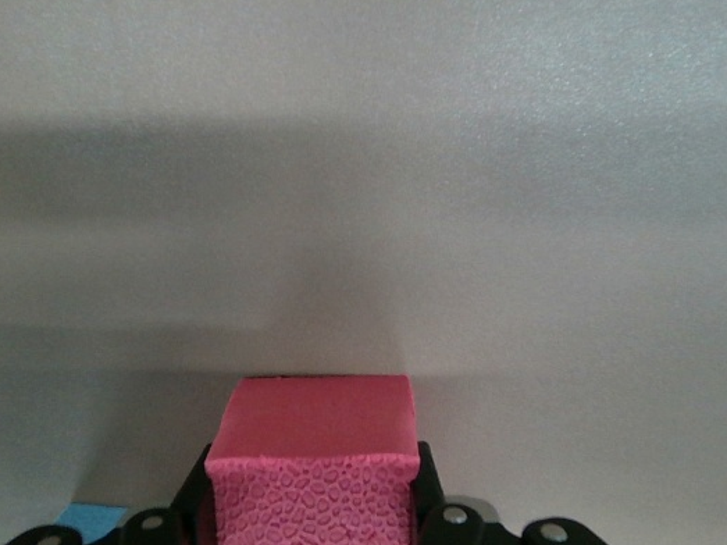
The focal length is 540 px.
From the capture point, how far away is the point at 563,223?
6.73 inches

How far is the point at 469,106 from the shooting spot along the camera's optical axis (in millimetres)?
163

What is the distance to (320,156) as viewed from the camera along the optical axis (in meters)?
0.167

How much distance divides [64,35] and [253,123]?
6.3 centimetres

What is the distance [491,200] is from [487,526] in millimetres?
95

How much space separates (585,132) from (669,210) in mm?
37

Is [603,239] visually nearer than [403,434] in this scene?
No

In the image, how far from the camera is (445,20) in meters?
0.156

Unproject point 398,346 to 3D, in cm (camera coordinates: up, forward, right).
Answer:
(-2.5, 18.4, 1.2)

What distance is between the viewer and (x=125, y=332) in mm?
185

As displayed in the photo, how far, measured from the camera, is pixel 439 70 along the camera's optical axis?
16.0 cm

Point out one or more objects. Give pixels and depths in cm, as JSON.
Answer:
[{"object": "red block", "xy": [309, 494], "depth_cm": 13.5}]

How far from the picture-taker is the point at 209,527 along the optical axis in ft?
0.421

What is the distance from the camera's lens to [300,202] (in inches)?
6.73

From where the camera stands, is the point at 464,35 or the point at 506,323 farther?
the point at 506,323

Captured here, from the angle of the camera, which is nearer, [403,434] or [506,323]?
[403,434]

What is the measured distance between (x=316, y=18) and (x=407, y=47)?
0.028 meters

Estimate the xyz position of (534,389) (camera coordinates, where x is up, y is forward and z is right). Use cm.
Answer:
(-4.1, 18.7, 5.9)
